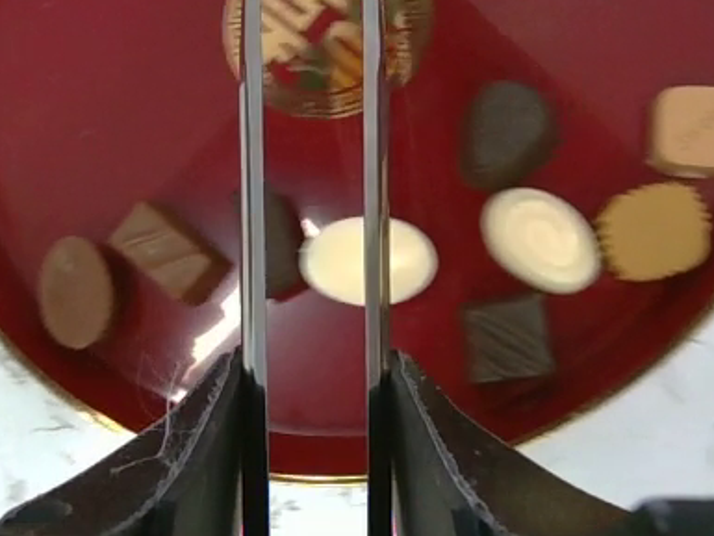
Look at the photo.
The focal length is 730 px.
Rejecting the object shown higher in the frame, which of the tan square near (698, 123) or the gold emblem would be chosen? the tan square
After turning the printed photo 180 degrees, which side of the gold emblem is the tan square on, right or left? left
If a laser pointer held at the tan square put its dot on the gold emblem, in which direction across the image was it shining, left or right? left
If a horizontal line swept up the image from its bottom edge, which would it touch first, the tan square or the gold emblem? the tan square
